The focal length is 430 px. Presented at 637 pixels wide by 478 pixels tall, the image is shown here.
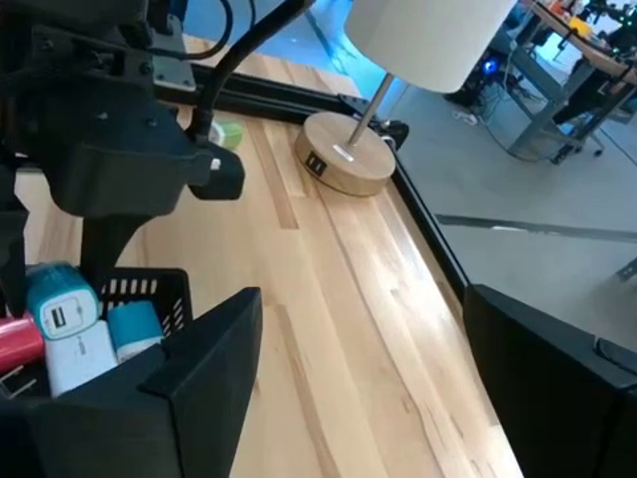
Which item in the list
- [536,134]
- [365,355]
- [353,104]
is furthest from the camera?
[536,134]

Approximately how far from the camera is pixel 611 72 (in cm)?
282.4

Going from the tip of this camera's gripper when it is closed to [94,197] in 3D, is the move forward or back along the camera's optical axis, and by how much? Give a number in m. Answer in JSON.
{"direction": "forward", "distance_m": 0.054}

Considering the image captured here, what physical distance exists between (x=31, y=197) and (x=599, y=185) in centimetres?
410.5

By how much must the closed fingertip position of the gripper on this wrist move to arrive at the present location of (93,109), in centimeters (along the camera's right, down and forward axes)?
(-10.1, -6.8, 6.0)

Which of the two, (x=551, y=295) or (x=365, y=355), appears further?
(x=551, y=295)

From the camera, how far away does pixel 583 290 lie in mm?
2319

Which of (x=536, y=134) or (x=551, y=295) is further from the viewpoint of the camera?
(x=536, y=134)

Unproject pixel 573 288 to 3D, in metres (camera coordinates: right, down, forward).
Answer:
(1.384, 0.270, 2.292)

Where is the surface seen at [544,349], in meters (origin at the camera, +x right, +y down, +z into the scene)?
(0.039, 0.019, 0.073)

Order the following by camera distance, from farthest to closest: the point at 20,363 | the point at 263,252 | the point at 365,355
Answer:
the point at 263,252 > the point at 365,355 > the point at 20,363

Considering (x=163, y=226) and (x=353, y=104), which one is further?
(x=353, y=104)

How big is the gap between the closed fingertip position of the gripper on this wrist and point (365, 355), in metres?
0.319

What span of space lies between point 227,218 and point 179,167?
28.3 cm

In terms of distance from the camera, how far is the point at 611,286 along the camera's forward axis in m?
2.483

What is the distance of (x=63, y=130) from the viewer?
0.164 metres

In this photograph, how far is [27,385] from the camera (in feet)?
0.903

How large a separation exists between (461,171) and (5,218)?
2.696m

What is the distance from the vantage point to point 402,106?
292.9 centimetres

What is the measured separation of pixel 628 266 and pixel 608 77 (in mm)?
1359

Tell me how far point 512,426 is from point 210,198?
20.9 cm

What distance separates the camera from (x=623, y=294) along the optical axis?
8.137 feet

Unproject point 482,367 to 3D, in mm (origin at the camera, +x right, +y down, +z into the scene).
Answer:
(37, 29, 97)

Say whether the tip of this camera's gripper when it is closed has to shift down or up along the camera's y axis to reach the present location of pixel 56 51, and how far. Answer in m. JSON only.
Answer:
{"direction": "up", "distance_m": 0.094}

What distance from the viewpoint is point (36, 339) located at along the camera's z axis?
0.282 m

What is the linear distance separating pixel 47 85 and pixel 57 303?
4.21 inches

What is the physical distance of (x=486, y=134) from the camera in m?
3.229
